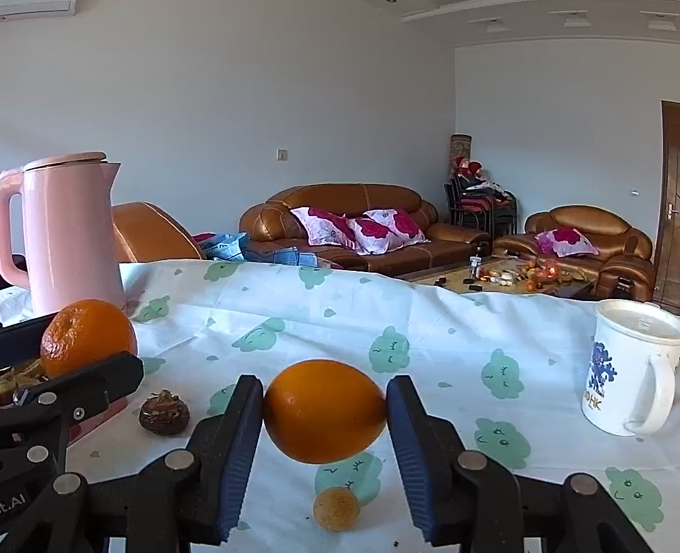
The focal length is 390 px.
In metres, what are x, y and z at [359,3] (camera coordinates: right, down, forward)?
(0.233, -2.747, 3.187)

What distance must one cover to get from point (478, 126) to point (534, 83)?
935 mm

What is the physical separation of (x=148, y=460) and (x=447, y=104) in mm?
4926

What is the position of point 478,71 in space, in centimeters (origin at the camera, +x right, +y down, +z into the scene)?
(174.9, -254.8, 411.3)

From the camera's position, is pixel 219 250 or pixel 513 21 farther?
pixel 513 21

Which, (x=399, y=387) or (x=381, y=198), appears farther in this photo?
(x=381, y=198)

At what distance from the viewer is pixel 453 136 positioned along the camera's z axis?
14.892 feet

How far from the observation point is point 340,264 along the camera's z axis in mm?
2300

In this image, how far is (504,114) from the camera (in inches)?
157.18

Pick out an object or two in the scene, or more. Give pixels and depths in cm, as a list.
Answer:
- white mug (632,368): 23.2 cm
- pink kettle (68,237): 38.5 cm
- tablecloth (506,356): 36.9 cm
- small yellowish fruit (336,508): 17.9 cm
- dark wrinkled fruit (164,412): 25.1 cm

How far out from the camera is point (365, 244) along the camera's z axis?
2.72 metres

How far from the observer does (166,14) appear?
209.2 cm

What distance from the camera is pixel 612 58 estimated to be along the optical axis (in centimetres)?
286.8

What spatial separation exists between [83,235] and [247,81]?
107.19 inches

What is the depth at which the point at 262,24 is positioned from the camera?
2613 millimetres

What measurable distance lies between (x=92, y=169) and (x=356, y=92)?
3425 mm

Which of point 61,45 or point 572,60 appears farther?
point 572,60

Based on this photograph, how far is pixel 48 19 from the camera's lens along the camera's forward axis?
1538 mm
